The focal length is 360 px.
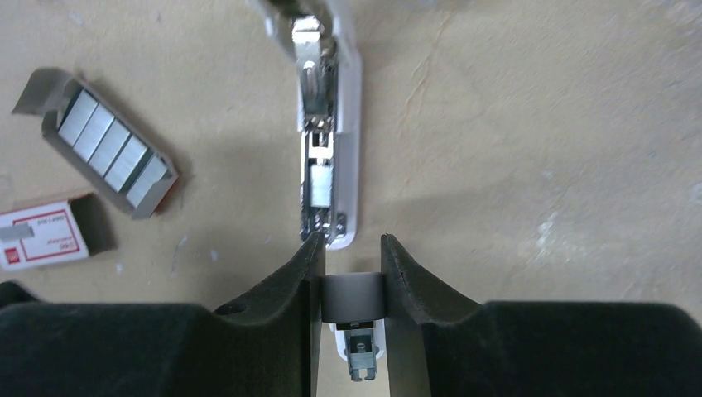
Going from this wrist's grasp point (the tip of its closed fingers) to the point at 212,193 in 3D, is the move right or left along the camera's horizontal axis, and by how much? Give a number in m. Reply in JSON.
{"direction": "left", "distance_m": 0.084}

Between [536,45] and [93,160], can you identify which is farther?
[93,160]

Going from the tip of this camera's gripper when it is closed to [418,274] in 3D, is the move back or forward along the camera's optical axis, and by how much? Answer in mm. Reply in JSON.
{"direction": "back", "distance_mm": 50}

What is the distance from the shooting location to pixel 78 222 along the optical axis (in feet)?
0.71

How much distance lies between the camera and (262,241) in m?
0.21

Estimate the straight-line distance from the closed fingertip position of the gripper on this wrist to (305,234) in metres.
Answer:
0.03

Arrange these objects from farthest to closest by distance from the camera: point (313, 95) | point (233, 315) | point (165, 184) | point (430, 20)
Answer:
point (165, 184) → point (430, 20) → point (313, 95) → point (233, 315)

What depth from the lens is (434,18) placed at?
0.17m

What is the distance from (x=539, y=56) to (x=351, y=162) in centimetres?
10.2

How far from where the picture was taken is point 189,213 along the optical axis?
216mm

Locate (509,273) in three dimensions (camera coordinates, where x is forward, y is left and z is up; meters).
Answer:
(0.190, -0.080, -0.037)

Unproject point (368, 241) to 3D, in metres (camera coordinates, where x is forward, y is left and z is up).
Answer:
(0.200, -0.006, -0.020)

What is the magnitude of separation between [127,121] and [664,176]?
0.933ft

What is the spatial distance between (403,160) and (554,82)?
8.0 cm

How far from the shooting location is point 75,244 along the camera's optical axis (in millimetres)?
215

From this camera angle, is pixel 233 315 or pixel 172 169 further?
pixel 172 169

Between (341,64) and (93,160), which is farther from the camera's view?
(93,160)

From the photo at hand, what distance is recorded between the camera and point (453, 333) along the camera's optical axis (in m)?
0.04

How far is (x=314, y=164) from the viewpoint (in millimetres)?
167

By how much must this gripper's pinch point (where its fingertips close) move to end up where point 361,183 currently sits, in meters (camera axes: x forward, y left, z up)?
(0.045, -0.004, 0.027)

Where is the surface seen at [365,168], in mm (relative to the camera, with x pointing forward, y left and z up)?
(192, -4, 19)

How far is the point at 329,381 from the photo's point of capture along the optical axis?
0.731 feet

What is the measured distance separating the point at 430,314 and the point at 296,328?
0.03 metres

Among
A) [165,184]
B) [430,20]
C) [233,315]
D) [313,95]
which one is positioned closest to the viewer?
[233,315]

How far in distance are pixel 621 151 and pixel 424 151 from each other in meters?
0.09

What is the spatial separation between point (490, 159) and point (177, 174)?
0.17 m

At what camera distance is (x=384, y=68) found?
0.592 ft
